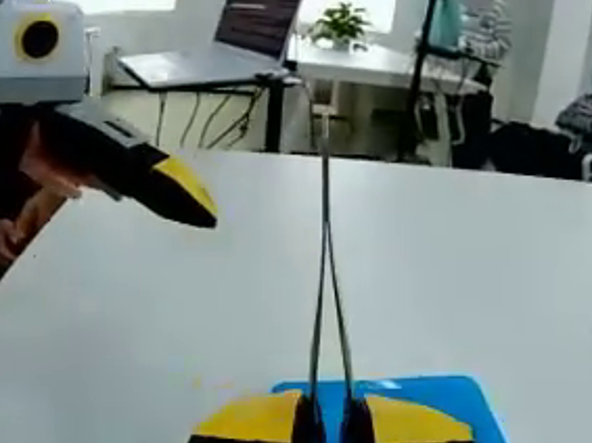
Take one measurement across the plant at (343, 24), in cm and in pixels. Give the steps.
Real size ≈ 38.3 cm
Edge pixels: (314, 24), (367, 24)
Apparent size = 367 - 314 = 53 px
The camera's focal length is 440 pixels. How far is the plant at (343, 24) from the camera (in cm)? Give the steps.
Distance from the camera = focal length · real size / apparent size = 440 · 38.3 / 53 = 318.0 cm
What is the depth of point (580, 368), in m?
0.319
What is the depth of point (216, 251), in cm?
42.8
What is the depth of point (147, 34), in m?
3.960
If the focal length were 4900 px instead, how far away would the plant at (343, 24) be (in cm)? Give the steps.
Distance from the camera = focal length · real size / apparent size = 4900 · 38.3 / 53 = 3540.9 cm
